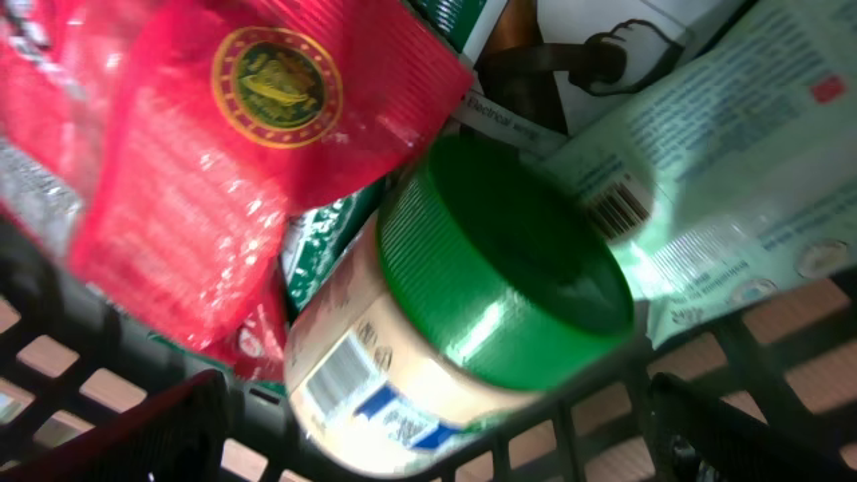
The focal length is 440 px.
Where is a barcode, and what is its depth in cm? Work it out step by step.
Position in the image: (346, 375)
Edges: (327, 360), (354, 397)
Size in the image = sqrt((354 - 327)^2 + (397 - 360)^2) = 46 px
True size: about 1.1 cm
Depth = focal length * true size / size in the image = 440 * 1.1 / 46 = 10.5 cm
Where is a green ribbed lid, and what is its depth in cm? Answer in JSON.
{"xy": [506, 283], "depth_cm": 8.3}
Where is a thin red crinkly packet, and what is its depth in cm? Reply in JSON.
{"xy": [284, 95], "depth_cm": 10.3}
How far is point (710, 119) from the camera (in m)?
0.11
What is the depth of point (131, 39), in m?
0.10
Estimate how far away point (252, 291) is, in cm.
13.4
